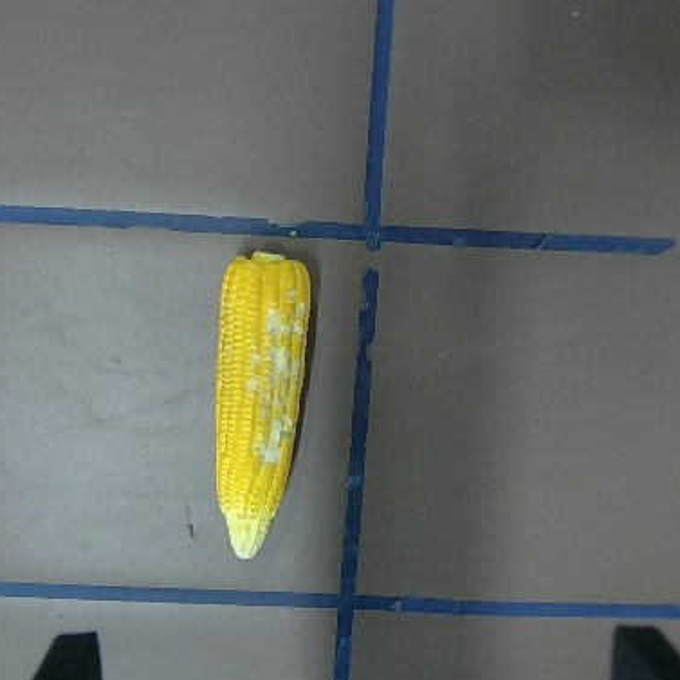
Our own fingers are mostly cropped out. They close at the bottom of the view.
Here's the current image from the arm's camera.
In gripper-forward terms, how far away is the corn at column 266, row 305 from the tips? The corn at column 266, row 305: 30.9 centimeters.
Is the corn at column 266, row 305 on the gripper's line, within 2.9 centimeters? no
